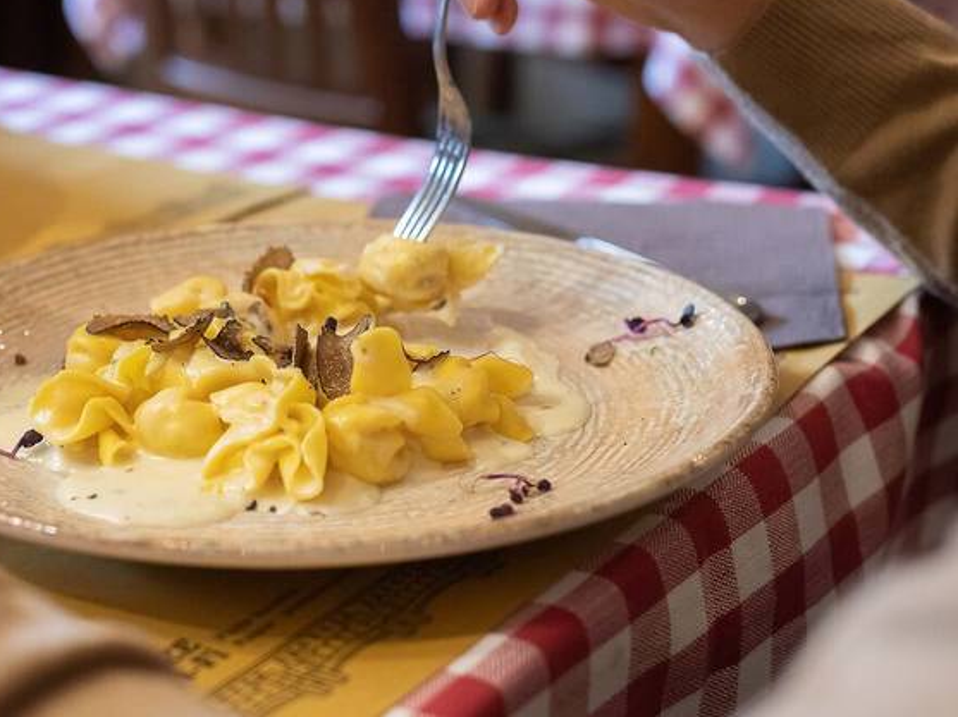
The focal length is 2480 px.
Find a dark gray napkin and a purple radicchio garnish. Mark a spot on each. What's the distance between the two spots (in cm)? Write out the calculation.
Dark gray napkin: pixel (700, 251), depth ≈ 87.5 cm
Purple radicchio garnish: pixel (640, 334), depth ≈ 76.7 cm
Difference across the image ≈ 4.7 cm
Depth difference = 87.5 - 76.7 = 10.8 cm
Straight-line distance = √(difference across the image² + depth difference²) = √(4.7² + 10.8²) = 11.8 cm
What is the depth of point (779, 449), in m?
0.716
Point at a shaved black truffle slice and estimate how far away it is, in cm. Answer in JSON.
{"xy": [131, 327], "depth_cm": 72.9}
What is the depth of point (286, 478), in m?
0.662
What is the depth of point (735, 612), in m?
0.682
